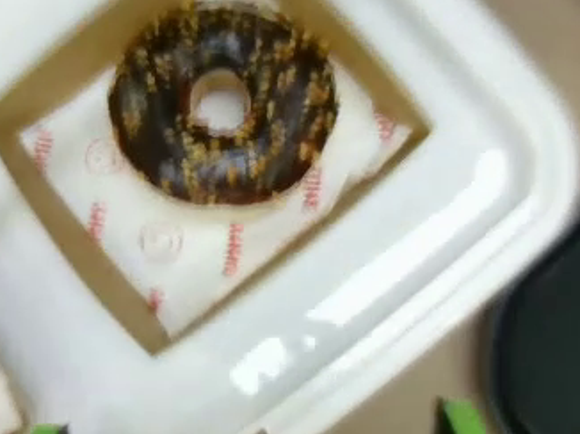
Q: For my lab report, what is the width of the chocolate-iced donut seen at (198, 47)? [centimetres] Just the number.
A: 9.1
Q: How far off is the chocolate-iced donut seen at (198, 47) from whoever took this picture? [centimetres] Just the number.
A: 25.1
